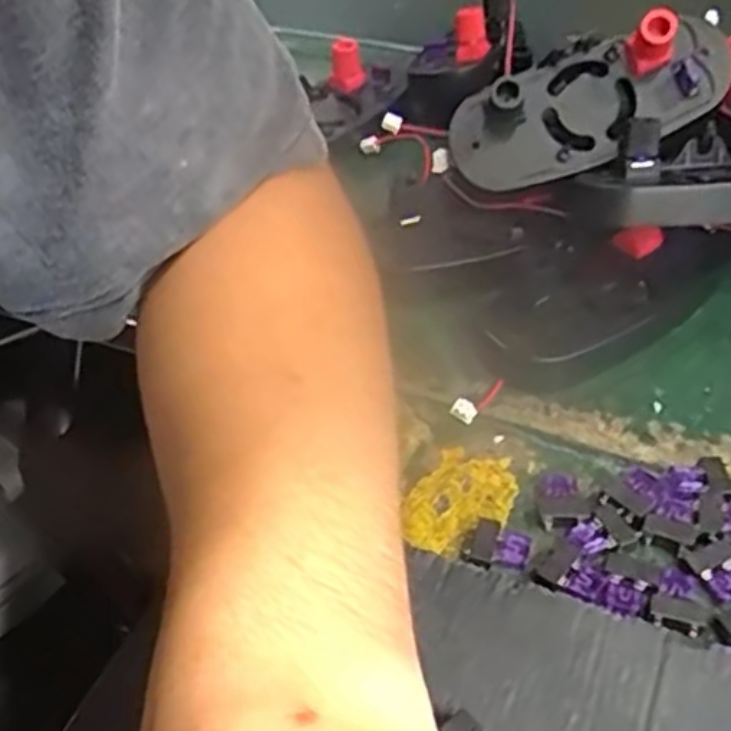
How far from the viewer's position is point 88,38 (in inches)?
8.68

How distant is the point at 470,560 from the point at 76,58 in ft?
0.594

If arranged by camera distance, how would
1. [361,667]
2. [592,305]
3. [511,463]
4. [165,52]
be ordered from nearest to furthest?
[361,667]
[165,52]
[511,463]
[592,305]

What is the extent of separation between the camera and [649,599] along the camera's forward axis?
258 mm

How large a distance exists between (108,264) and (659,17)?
23.4 cm

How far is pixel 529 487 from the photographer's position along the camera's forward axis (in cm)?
29.6

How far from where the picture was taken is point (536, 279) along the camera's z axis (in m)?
0.358

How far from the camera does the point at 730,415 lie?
1.054 feet

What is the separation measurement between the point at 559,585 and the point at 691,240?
0.180 m

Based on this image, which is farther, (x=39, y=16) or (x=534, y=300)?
(x=534, y=300)

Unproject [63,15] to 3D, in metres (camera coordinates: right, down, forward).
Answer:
(-0.073, -0.084, 0.217)

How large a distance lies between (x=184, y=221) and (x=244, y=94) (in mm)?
42

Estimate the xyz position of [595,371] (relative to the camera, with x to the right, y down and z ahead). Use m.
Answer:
(0.089, 0.003, 0.340)

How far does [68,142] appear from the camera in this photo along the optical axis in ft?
0.768

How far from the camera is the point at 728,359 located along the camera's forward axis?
347 millimetres

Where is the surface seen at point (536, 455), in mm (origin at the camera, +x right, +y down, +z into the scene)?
(61, 33, 308)

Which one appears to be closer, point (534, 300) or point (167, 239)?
point (167, 239)

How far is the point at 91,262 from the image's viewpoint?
260 millimetres

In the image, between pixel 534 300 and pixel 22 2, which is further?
pixel 534 300

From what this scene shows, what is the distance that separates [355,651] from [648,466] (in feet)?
0.559

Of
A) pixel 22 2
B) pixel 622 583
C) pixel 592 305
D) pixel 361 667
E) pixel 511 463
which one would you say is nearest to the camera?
pixel 361 667

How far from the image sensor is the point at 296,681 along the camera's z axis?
15.6 cm

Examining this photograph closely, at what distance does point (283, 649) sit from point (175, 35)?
16.4 centimetres
